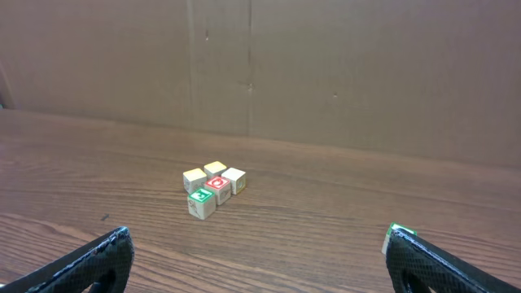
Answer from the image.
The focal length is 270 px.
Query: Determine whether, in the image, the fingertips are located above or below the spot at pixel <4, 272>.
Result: above
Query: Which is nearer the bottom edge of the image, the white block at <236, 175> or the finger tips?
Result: the finger tips
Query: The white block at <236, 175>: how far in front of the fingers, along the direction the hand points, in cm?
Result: 30.1
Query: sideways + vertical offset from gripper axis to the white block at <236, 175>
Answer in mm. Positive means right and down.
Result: [-38, 153]
